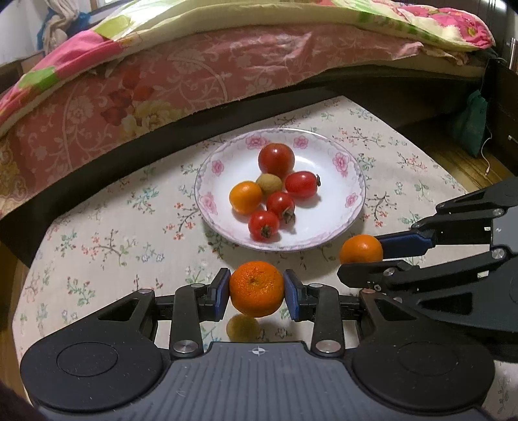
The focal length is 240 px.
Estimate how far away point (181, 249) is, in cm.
24.1
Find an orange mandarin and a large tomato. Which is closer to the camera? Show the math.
Orange mandarin: pixel (257, 288), depth ≈ 12.7 cm
Large tomato: pixel (276, 158), depth ≈ 25.8 cm
Depths: 12.7 < 25.8
Closer: orange mandarin
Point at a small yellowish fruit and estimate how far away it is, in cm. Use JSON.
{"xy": [243, 328], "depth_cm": 17.5}
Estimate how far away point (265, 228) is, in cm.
20.9
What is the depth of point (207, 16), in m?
0.242
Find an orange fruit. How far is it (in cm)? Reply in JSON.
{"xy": [245, 198], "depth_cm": 23.8}
